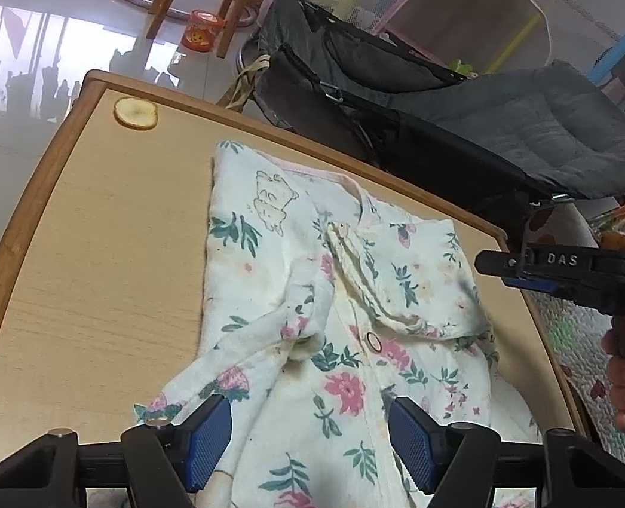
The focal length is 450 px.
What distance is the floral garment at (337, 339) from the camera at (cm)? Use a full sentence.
From where the picture was taken, the floral garment at (337, 339) is about 27.1cm away.
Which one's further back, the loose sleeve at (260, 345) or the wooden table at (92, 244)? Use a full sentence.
As for the loose sleeve at (260, 345) and the wooden table at (92, 244), the farther away is the wooden table.
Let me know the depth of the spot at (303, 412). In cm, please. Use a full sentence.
The range from the camera to the spot at (303, 412) is 21.9cm.
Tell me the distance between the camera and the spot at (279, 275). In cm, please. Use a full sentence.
From where the picture was taken, the spot at (279, 275) is about 26.0cm away.
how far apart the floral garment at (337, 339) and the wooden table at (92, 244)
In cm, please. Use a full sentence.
The real-world distance between the floral garment at (337, 339) and the wooden table at (92, 244) is approximately 15.6cm.
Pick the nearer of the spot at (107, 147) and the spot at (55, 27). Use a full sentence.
When the spot at (107, 147) and the spot at (55, 27) are compared by distance to the camera, the closer is the spot at (107, 147).
